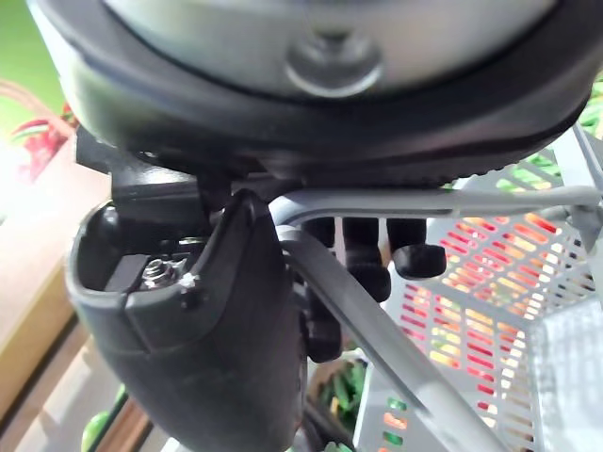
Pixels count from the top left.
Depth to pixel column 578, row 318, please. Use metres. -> 0.271 metres
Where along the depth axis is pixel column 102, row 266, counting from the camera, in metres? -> 0.060 metres
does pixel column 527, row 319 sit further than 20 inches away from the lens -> no
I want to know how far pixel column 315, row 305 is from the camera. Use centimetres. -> 10.4 centimetres
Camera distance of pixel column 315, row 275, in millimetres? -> 86 millimetres
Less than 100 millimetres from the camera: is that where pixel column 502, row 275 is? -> no
